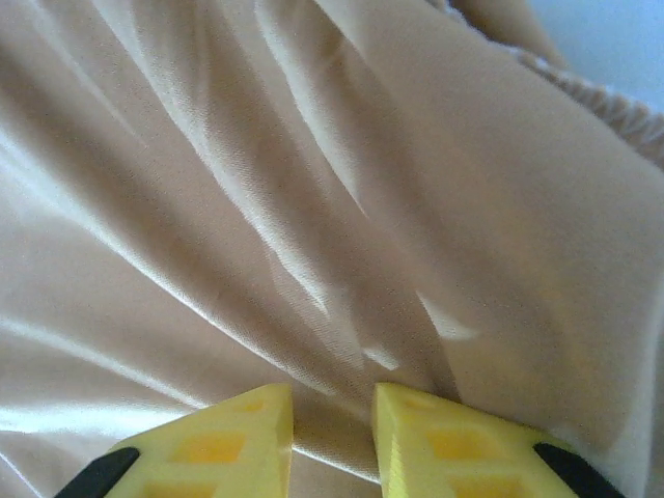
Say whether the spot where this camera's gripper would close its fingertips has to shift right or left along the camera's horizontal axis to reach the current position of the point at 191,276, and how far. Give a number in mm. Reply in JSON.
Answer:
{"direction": "left", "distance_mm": 34}

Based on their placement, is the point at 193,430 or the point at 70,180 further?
the point at 70,180

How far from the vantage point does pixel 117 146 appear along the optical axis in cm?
9.4

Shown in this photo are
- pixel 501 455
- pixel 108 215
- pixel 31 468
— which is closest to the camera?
pixel 501 455

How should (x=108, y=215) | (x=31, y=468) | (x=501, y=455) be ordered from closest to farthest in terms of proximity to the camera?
(x=501, y=455), (x=108, y=215), (x=31, y=468)

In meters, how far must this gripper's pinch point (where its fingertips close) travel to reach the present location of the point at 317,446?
0.01

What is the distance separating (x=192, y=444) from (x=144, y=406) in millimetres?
58

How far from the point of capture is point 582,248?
0.211ft

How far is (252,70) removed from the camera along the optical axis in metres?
0.08

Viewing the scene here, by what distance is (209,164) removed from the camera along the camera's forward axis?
0.09 m

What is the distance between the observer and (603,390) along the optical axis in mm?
68

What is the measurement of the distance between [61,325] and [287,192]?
93 millimetres

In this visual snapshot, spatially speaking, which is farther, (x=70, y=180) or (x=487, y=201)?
(x=70, y=180)

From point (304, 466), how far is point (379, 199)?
0.238 feet

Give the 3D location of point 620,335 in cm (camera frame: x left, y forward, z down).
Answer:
(-4.7, 6.5, 1.4)

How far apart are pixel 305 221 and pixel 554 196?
0.145ft

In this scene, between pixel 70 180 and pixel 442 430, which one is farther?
pixel 70 180

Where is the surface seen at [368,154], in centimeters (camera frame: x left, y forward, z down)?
(-0.8, 7.5, -1.8)

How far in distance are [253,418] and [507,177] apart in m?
0.06

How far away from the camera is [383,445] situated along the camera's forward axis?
83 mm

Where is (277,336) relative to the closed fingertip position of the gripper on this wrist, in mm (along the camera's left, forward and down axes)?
(13, 0, -15)

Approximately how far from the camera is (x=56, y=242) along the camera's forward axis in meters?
0.12

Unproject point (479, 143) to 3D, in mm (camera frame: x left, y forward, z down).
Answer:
(-25, 67, -18)

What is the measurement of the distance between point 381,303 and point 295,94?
0.142 ft

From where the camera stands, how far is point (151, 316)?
11.2cm

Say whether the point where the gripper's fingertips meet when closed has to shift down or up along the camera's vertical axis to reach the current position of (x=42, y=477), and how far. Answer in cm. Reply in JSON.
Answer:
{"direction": "down", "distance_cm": 5.1}

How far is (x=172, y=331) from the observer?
4.36 inches
